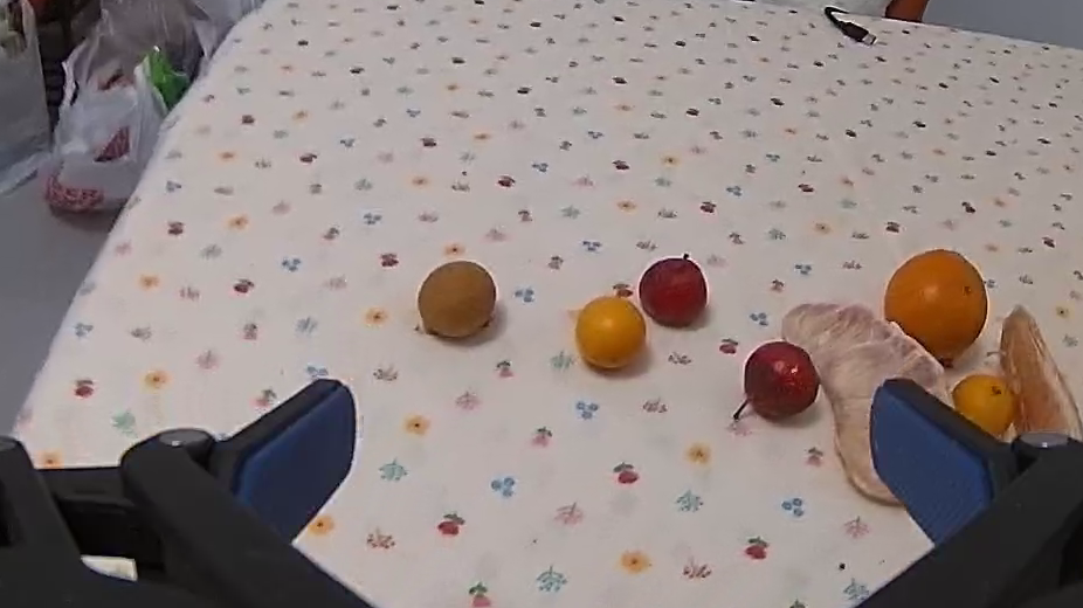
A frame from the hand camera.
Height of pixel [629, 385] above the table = 0 mm
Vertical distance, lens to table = 217 mm
